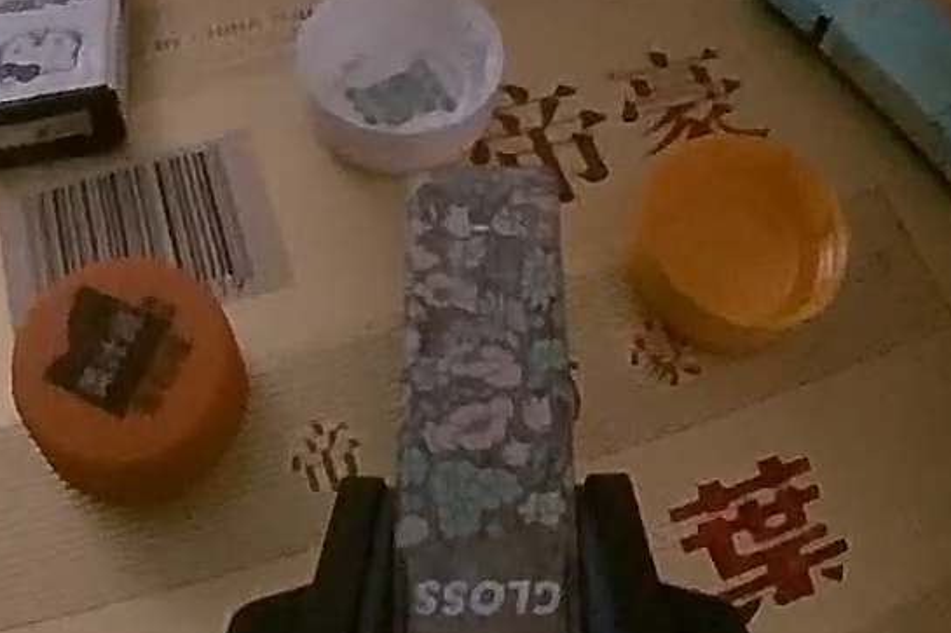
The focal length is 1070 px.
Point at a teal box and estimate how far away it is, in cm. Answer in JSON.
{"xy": [946, 96], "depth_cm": 16.6}
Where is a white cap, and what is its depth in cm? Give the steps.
Location: (402, 72)
Edges: (308, 98), (502, 46)
Span in the image = √((502 - 308)² + (98 - 46)²) = 201 px
Actual span ≈ 3.0 cm
Depth = focal length × actual span / span in the image = 1070 × 3.0 / 201 = 16.0 cm
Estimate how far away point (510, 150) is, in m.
0.17
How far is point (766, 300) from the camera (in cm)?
14.4
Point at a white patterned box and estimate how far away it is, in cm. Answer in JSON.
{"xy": [47, 6], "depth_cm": 16.1}
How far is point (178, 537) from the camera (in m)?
0.13
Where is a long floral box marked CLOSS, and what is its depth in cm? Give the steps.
Location: (487, 389)
Edges: (399, 505), (575, 509)
Span in the image = √((575 - 399)² + (509 - 505)²) = 176 px
Actual span ≈ 1.9 cm
Depth = focal length × actual span / span in the image = 1070 × 1.9 / 176 = 11.6 cm
